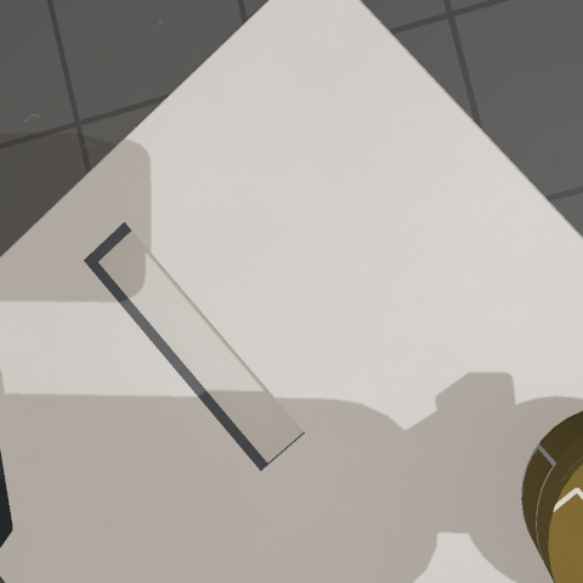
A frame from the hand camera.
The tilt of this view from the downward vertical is 10°.
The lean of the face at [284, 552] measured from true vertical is 90°.
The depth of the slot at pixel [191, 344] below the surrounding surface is 0.8 cm.
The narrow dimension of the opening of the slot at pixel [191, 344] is 1.3 cm.
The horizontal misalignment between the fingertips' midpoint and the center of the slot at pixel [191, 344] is 4.1 cm.
